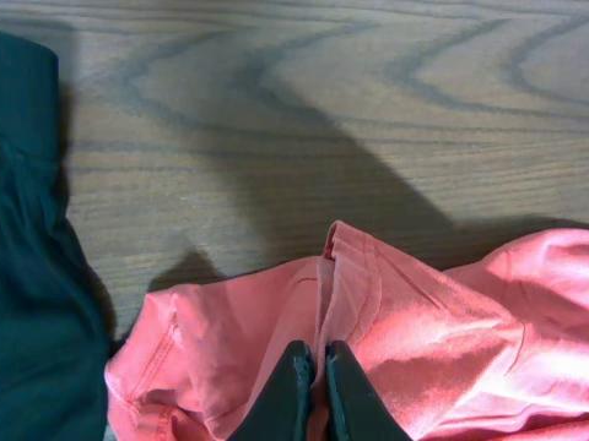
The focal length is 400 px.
> What's the depth of the spot at pixel <296, 391> in this frame? Measure in m. Digits only.
0.069
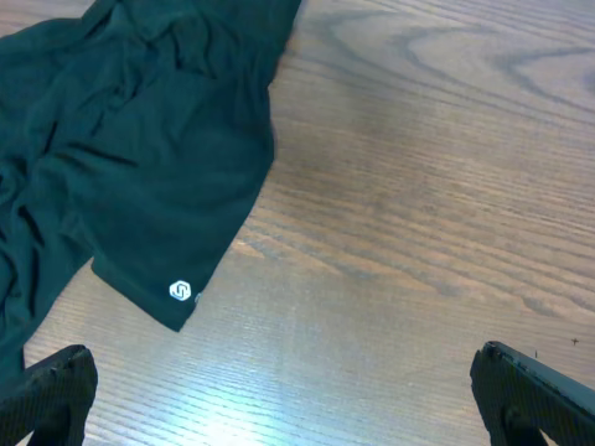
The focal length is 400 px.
> What's the depth of the spot at pixel <192, 195> in this frame? Measure in m. Digits only.
0.376
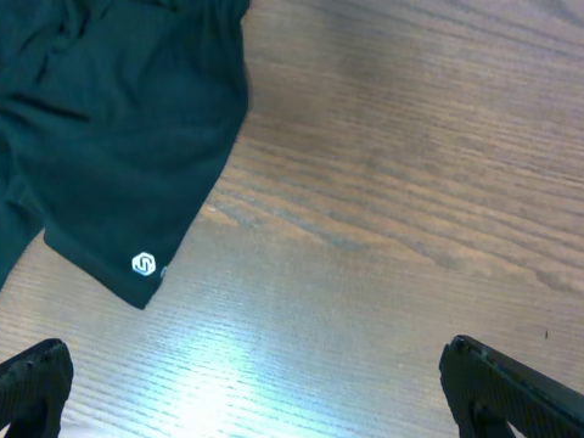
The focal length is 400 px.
> What's the depth of the spot at pixel <112, 214> in this frame? Measure in m. Digits only.
0.304
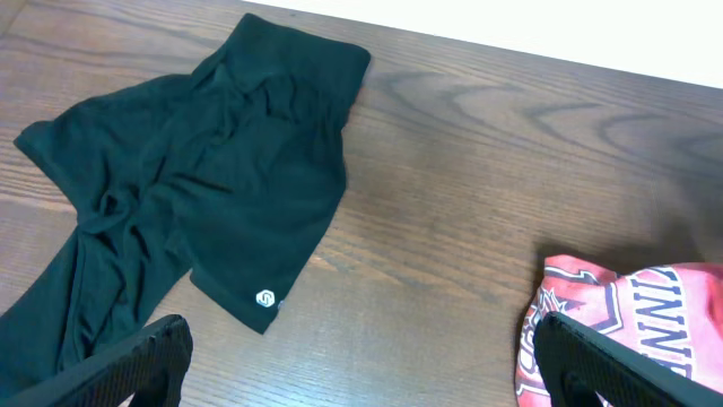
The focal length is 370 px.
> What's the depth of the spot at pixel <200, 117> in this frame? Measure in m. Digits only.
0.442
